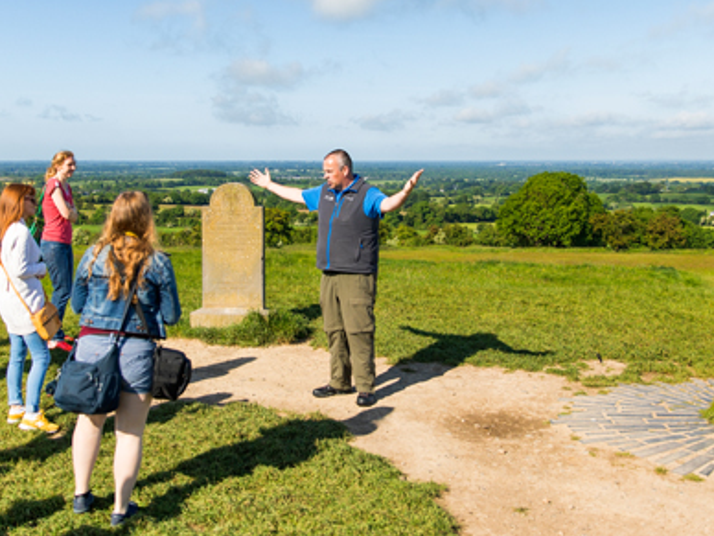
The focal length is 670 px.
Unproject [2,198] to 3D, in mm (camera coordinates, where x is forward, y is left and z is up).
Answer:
(5295, 2756, 547)

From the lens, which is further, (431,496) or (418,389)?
(418,389)

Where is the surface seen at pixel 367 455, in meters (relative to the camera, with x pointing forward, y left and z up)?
(5.86, -0.09, -1.61)

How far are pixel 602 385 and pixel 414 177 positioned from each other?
3.90 m

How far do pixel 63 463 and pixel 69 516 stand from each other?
39.2 inches

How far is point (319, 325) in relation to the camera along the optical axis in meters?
11.4

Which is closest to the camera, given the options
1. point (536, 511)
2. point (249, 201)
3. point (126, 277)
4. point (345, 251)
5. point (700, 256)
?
point (126, 277)

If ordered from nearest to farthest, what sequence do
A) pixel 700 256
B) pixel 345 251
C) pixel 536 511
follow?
pixel 536 511, pixel 345 251, pixel 700 256

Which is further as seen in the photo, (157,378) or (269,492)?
(269,492)

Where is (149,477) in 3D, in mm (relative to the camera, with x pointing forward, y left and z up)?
(5315, 1598, -1619)

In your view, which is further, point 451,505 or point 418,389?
point 418,389

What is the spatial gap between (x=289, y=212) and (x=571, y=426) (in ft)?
130

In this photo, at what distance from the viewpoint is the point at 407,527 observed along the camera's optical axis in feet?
15.1

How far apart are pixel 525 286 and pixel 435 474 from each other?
34.4ft

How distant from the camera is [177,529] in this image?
4481 millimetres

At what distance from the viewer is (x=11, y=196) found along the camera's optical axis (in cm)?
532

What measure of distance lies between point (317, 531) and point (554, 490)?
6.61ft

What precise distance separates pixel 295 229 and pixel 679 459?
34545 mm

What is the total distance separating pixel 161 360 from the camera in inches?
167

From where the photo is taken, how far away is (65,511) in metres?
4.70

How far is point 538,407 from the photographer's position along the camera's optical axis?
7.39 m

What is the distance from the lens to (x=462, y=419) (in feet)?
23.3

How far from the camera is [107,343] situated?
13.6 feet
